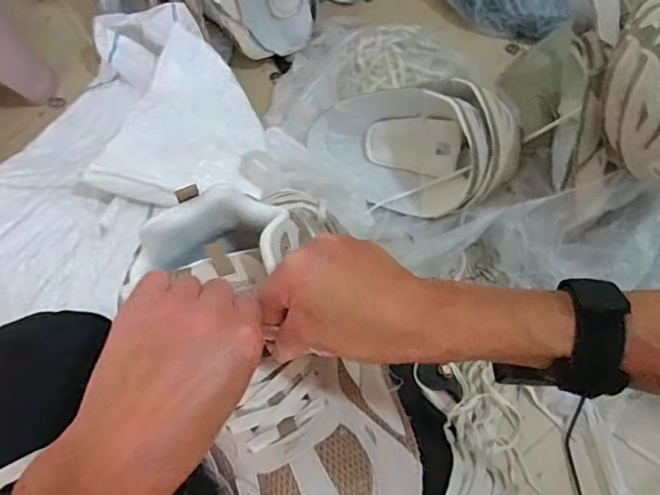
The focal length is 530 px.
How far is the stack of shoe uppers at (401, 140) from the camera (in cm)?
73.0
